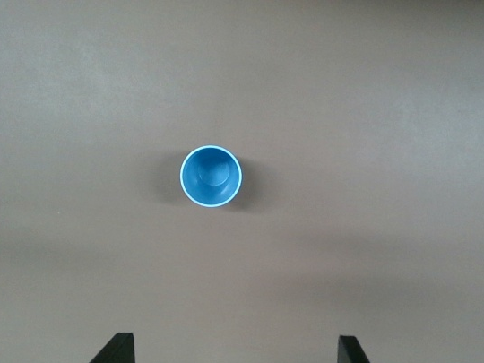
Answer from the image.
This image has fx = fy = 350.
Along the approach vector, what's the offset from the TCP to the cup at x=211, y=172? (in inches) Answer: I'd say 15.4 in.
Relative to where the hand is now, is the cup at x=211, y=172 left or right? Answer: Left, judging by the image.
